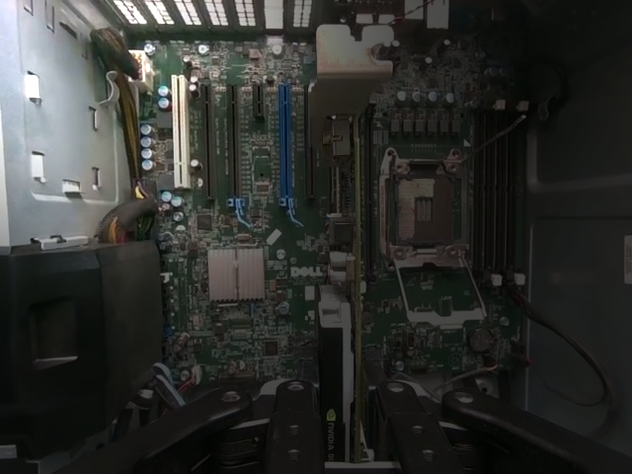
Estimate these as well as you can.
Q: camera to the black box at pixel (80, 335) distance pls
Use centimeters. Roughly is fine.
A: Roughly 19 cm from the viewpoint.
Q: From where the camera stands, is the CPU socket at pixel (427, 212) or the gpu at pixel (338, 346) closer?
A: The gpu is in front.
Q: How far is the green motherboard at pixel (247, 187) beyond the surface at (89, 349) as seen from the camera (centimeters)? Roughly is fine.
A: Something like 12 cm.
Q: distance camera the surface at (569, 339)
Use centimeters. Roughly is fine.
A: Depth: 27 cm.
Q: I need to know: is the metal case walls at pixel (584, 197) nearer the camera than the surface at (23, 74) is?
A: Nope
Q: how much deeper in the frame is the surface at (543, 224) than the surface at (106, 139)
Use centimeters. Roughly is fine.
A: Around 5 cm deeper.
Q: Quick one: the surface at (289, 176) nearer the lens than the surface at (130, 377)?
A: Nope
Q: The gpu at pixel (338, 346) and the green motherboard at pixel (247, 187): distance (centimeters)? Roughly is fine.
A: That's roughly 21 cm.
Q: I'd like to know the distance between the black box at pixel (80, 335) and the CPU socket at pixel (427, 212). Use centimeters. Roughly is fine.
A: Best guess: 26 cm.
